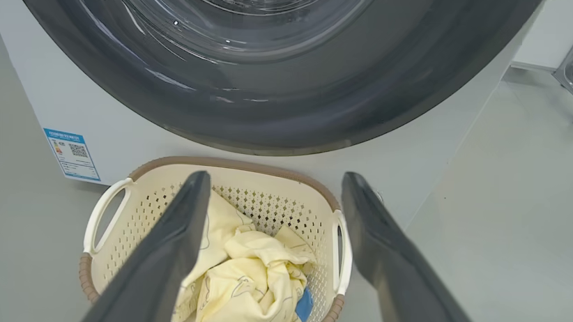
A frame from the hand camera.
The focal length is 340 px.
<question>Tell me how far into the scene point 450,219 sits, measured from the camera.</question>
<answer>64.6 cm</answer>
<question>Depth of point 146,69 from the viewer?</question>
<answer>36.5 cm</answer>
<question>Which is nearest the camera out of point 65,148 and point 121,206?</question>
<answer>point 121,206</answer>
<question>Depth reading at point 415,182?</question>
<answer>47.5 cm</answer>
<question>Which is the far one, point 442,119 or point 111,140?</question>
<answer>point 111,140</answer>
